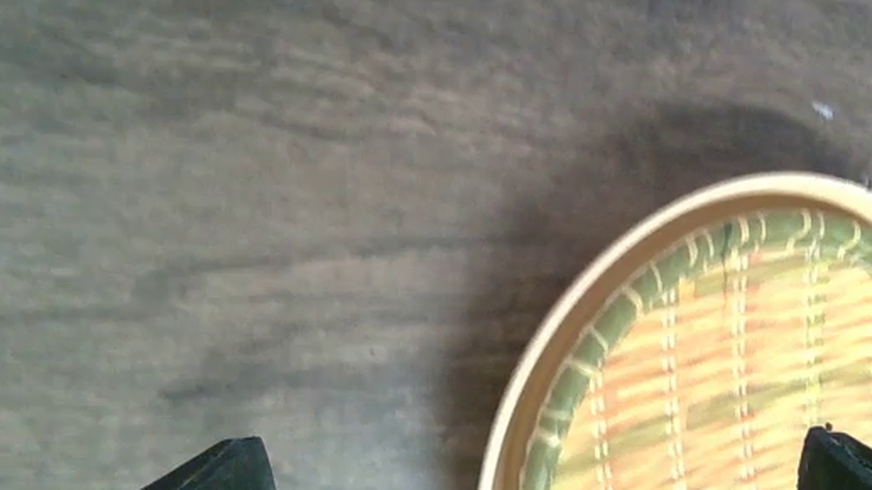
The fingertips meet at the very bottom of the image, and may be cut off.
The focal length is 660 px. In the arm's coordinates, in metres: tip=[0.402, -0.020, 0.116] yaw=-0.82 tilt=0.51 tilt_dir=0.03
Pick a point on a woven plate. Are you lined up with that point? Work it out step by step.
Woven plate: pixel (781, 320)
Spot straight below the gripper: (409, 336)
Error right in the image ~ 0.120 m
Error up in the image ~ -0.001 m
Image right, in the arm's axes = (cos(yaw), sin(yaw)) = (cos(-0.82), sin(-0.82)) = (0.682, -0.731)
Image up, in the arm's axes = (-sin(yaw), cos(yaw)) = (0.731, 0.682)
Move = error right * image right + error up * image up = 0.120 * (0.682, -0.731) + (-0.001) * (0.731, 0.682) = (0.081, -0.088) m
New position = tip + move = (0.402, -0.020) + (0.081, -0.088) = (0.483, -0.108) m
Distance to move = sqrt(0.081**2 + (-0.088)**2) = 0.120 m
Lined up (within 0.02 m)? 0.120 >= 0.02, so no
